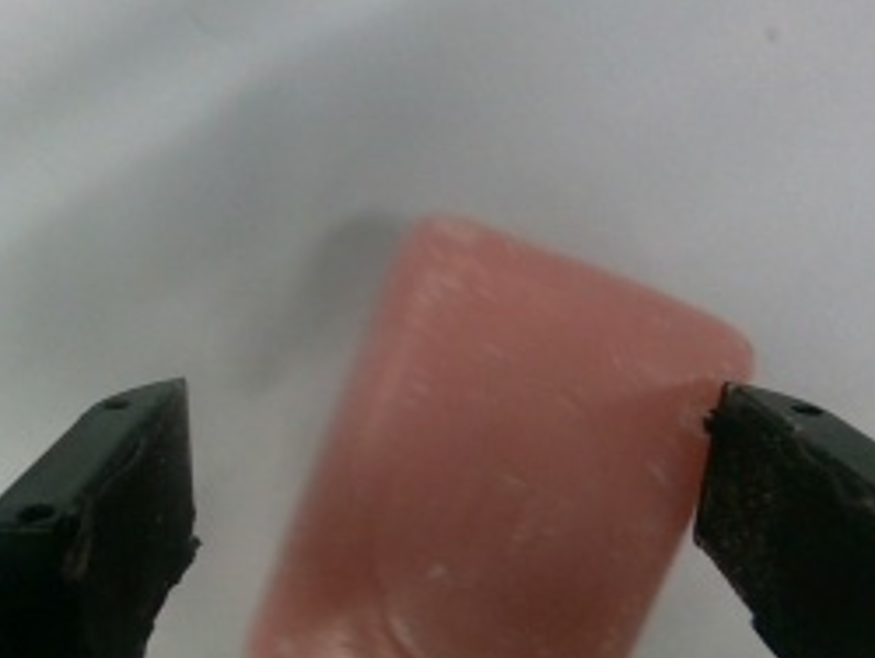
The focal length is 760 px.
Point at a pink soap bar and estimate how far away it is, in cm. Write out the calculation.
Location: (498, 509)
Edges: (326, 446), (660, 581)
Size in pixels = √((660 - 326)² + (581 - 446)²) = 360 px
True size ≈ 5.0 cm
Depth = focal length · true size / size in pixels = 760 · 5.0 / 360 = 10.6 cm
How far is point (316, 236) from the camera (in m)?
0.132
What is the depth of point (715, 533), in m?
0.102
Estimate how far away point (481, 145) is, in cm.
12.9
